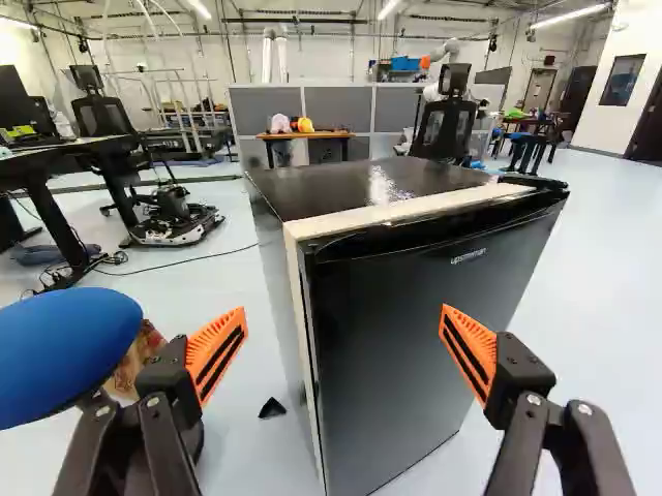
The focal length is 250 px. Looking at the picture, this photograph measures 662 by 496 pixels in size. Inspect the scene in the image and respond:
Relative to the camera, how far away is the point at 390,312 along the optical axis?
32.7 centimetres

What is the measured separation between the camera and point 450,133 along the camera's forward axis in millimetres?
1758

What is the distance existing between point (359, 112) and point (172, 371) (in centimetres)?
328.9

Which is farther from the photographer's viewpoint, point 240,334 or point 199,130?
point 199,130

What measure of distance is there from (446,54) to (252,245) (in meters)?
3.343

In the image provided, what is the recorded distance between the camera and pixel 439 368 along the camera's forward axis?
484 mm

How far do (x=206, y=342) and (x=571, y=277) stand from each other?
209.3cm

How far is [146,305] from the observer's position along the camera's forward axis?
4.430 feet

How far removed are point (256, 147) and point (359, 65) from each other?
4.618m

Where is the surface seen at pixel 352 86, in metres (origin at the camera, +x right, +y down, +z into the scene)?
(0.126, -1.897, 2.720)

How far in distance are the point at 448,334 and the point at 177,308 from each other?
151.4 cm

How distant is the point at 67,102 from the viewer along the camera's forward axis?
4.435m

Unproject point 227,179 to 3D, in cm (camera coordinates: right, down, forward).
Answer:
(-174.2, -120.1, 378.2)

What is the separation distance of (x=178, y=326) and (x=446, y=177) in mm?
1341

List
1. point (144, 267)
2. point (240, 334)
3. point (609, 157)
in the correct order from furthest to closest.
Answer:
point (609, 157) → point (144, 267) → point (240, 334)

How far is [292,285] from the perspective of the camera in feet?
1.106

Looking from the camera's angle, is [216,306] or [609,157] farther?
[609,157]

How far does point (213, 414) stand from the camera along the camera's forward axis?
85.8cm

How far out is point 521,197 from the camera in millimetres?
375

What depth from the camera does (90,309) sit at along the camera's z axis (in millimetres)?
450

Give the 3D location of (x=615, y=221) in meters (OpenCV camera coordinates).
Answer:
(2.670, -0.350, 2.327)

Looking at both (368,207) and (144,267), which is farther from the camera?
(144,267)

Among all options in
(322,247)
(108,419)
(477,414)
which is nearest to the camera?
(108,419)
